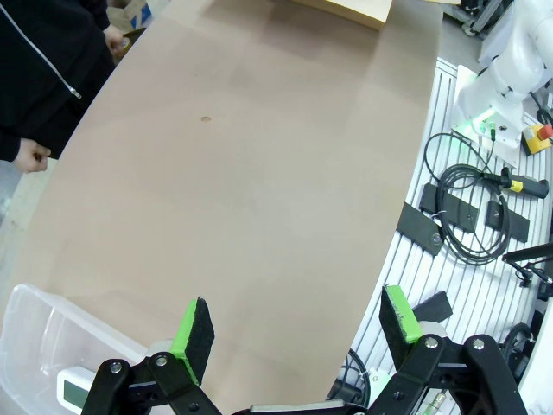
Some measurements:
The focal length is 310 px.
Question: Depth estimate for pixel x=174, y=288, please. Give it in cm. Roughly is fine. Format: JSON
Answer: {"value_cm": 44}

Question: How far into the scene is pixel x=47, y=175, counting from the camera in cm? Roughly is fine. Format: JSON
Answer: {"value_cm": 130}

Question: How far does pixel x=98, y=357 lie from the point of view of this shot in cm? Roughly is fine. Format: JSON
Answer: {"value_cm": 41}

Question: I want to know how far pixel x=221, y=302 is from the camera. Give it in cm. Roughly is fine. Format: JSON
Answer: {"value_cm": 44}

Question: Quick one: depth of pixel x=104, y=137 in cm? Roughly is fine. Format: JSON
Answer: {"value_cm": 49}

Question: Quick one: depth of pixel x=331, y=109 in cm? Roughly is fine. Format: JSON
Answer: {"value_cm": 51}

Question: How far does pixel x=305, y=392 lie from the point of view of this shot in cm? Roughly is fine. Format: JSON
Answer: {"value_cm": 41}

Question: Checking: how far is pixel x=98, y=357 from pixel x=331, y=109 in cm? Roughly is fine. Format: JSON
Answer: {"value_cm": 57}

